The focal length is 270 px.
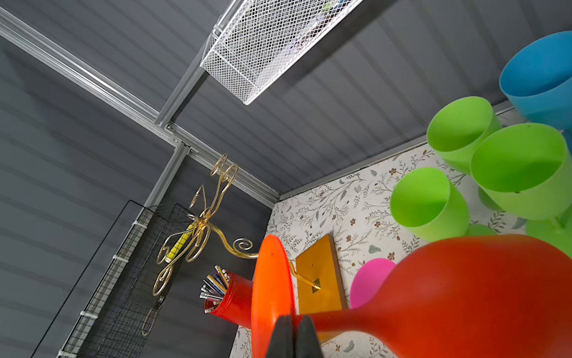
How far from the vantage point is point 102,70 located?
2.508 ft

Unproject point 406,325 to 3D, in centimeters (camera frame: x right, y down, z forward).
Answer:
(5.7, 6.5, 13.0)

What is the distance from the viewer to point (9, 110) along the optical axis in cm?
66.6

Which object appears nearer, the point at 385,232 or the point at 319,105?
the point at 385,232

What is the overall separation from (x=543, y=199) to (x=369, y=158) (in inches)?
18.85

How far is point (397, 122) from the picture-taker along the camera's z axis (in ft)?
2.090

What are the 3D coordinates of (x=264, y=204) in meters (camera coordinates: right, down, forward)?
(-0.082, 0.092, 1.055)

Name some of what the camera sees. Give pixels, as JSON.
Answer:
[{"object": "wine glass", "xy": [468, 317]}]

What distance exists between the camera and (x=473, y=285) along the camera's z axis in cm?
12.8

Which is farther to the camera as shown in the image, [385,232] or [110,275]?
[110,275]

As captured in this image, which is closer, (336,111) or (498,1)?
(498,1)

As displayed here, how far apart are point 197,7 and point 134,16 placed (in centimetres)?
16.5

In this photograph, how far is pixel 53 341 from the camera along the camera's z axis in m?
0.613

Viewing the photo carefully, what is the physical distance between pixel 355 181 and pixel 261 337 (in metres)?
0.633

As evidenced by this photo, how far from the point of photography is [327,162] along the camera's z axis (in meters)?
0.826

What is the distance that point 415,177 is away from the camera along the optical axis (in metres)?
0.380

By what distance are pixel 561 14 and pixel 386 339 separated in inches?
21.19

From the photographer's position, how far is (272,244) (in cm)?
13.3
